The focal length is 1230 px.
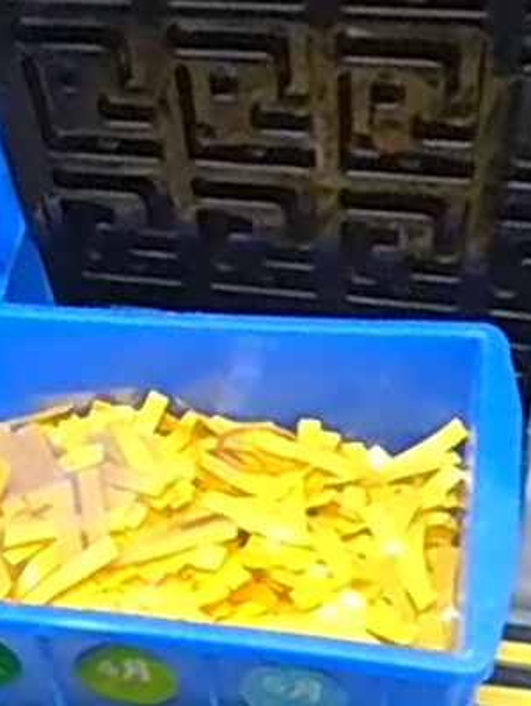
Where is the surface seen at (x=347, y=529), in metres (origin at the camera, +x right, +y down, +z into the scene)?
(0.026, 0.056, 0.387)

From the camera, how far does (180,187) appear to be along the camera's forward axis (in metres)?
0.394

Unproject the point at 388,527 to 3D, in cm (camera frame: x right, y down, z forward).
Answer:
(3.9, 5.5, 38.8)

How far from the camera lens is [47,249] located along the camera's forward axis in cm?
42.6

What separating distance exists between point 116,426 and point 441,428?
0.111 meters

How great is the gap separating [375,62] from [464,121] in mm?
31

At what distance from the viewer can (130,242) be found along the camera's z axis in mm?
419

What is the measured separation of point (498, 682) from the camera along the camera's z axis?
1.132 feet

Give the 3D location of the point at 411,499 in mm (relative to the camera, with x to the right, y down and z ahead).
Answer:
(47, 47, 399)

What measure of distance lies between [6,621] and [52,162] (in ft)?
0.490

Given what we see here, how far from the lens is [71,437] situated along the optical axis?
43.1 centimetres

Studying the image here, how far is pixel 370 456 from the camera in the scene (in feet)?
1.394

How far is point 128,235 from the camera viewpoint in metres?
0.417

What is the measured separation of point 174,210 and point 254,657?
152 mm

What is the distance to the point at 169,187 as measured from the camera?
15.57 inches

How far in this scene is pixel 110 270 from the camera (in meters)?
0.432
